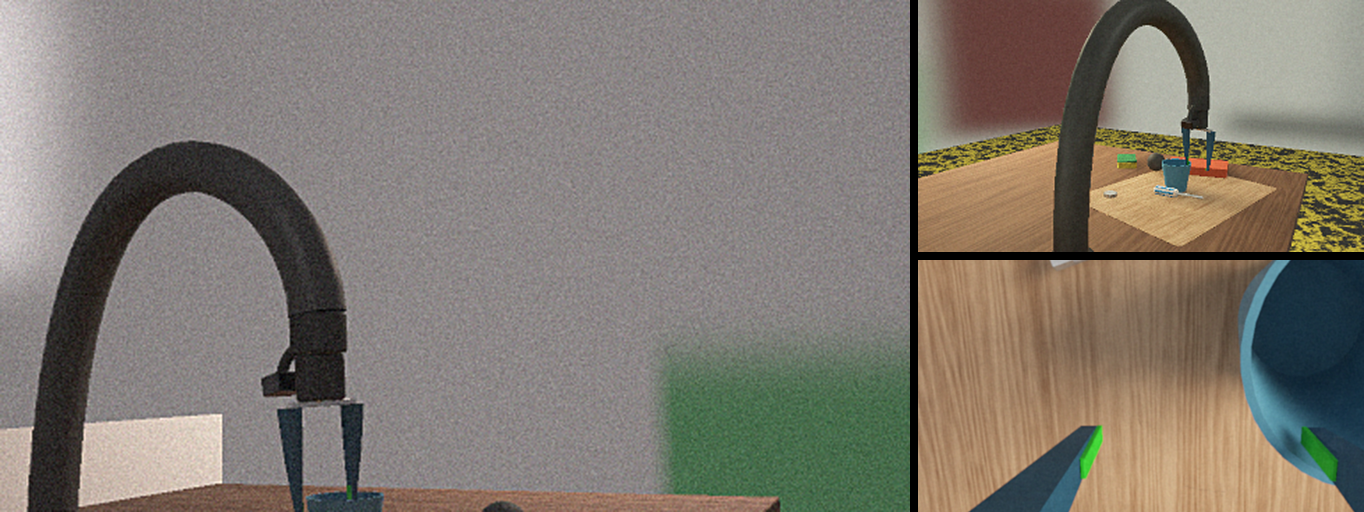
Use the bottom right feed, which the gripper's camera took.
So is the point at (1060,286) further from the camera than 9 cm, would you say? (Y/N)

Y

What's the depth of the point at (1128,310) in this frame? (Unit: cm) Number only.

20.2

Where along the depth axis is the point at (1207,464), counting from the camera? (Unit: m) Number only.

0.223

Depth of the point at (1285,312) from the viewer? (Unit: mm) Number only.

193

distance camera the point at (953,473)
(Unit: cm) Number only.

23.5

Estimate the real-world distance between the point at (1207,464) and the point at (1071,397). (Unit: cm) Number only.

8.2

